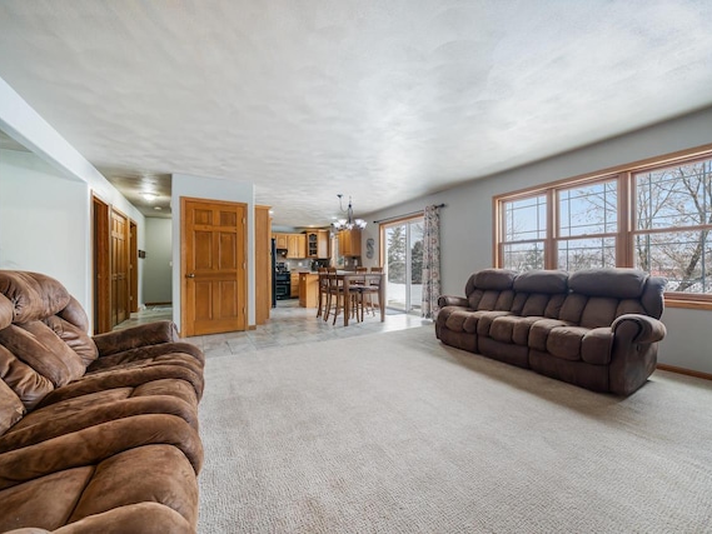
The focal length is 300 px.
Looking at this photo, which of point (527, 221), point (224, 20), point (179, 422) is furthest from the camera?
point (527, 221)

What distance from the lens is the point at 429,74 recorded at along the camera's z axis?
2270 millimetres

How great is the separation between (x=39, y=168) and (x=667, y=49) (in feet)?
20.5

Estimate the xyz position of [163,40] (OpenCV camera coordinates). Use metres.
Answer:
(-1.22, -1.44, 1.98)

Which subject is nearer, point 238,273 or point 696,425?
point 696,425

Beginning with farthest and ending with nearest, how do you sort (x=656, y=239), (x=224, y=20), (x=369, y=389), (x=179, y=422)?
(x=656, y=239) > (x=369, y=389) > (x=224, y=20) > (x=179, y=422)

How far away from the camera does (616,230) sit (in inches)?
137

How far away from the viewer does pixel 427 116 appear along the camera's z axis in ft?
9.63

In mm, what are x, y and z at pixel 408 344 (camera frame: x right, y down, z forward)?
(716, 1043, 4050)

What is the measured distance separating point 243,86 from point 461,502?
3080 mm

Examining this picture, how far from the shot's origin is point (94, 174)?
4399 mm

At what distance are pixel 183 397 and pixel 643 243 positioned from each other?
14.8 feet

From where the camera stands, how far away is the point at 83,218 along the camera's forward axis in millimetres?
3993

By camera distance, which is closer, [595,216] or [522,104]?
[522,104]

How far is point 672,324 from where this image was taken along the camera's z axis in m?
2.99

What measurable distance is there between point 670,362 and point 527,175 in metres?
2.76

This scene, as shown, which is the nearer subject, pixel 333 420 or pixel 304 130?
pixel 333 420

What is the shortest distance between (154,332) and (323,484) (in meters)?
1.65

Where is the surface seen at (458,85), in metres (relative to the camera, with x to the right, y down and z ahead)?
(0.83, -1.46, 2.41)

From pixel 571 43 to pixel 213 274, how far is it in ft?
16.3

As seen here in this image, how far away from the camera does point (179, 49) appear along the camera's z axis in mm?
2050

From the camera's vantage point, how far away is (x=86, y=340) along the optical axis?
6.73ft

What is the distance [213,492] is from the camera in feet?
4.82
